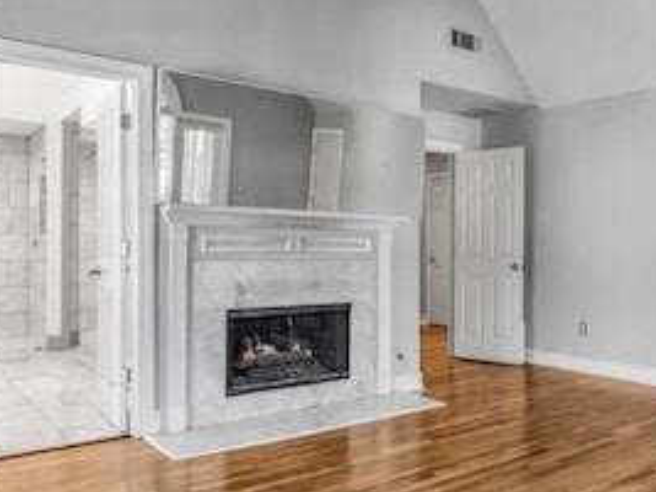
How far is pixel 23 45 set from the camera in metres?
3.79

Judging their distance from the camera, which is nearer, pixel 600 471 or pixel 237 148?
pixel 600 471

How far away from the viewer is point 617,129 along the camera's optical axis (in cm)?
542

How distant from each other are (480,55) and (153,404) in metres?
3.81

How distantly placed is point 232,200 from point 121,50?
1.05 metres

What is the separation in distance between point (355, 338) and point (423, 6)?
2.72m

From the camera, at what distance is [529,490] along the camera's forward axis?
2.96 meters

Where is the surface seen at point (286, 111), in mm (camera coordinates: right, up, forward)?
(-232, 901, 4516)

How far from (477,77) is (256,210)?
2485mm

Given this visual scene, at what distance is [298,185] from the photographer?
4564 millimetres

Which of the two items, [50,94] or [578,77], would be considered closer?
[578,77]

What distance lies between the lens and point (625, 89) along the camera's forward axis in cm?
534

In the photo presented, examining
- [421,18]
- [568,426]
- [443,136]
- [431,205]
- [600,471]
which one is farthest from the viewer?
[431,205]

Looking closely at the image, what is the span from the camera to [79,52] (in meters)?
3.95

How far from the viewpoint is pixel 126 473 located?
3534 mm

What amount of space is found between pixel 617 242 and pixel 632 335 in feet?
2.72

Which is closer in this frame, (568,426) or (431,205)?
(568,426)

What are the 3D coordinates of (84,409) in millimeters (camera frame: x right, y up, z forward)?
(-1601, -1126, 4942)

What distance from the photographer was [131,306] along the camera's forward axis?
419 cm

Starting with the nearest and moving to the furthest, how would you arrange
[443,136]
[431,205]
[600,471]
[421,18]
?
[600,471], [421,18], [443,136], [431,205]

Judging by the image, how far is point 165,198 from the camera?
417cm

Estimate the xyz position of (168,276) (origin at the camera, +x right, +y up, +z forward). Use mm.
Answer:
(-898, -182, 4176)

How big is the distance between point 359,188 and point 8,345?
5081mm
